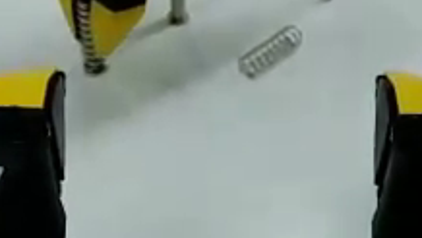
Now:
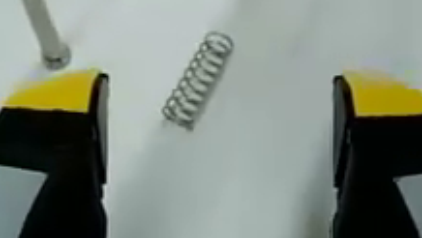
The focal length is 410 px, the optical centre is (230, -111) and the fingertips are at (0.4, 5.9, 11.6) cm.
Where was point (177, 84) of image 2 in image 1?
[253, 50]
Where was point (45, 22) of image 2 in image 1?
out of view
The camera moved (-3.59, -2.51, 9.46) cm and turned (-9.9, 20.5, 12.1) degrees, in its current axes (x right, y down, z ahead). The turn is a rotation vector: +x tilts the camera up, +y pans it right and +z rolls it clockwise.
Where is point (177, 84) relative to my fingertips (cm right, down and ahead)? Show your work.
In image 1: (253, 50)
Lens distortion: large, but it mostly cancels out here
Without the rotation = (253, 50) rotated by (9.9, -20.5, -12.1) degrees = (132, -17)
Disparity in y = -17 − 84 = -101 px
Pixels from centre = -17 − (-111) = 94 px
Depth = (focal length × move down − pixels from centre × move ahead) / disparity = (410 × (-2.51) − 94 × 9.46) / (-101) = (-1029.1 − 889.24) / (-101) = -1918.34 / (-101) = 19.0 cm
Right of the camera ≈ -2.7 cm
Down from the camera ≈ 9.9 cm
Offset = (right, down, depth) − fingertips = (-2.7, 9.9, 19.0) − (0.4, 5.9, 11.6) = (-3.1, 4.0, 7.4) cm
Between the fingers? no
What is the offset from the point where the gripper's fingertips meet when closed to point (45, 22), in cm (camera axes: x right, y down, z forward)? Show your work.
In image 1: out of view, so can't triangulate
Estimated depth ≈ 17.9 cm
Right of the camera ≈ -9.0 cm
Down from the camera ≈ 6.5 cm
Offset = (right, down, depth) − fingertips = (-9.0, 6.5, 17.9) − (0.4, 5.9, 11.6) = (-9.4, 0.6, 6.3) cm
Between the fingers? no
